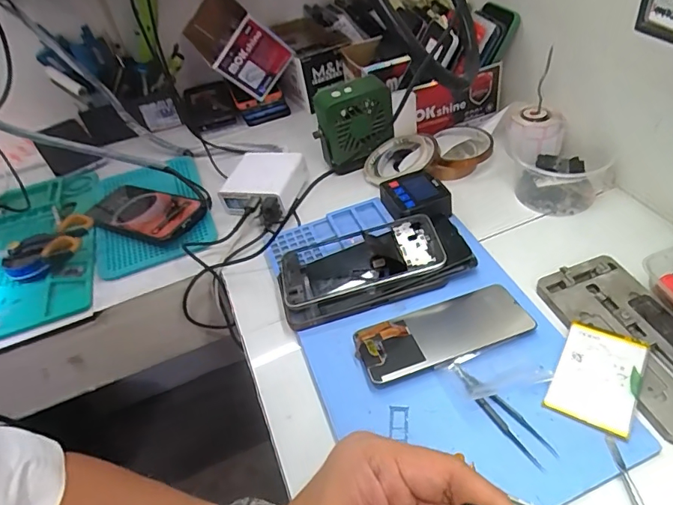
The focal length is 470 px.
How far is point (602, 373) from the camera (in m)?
0.386
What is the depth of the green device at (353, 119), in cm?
63.8
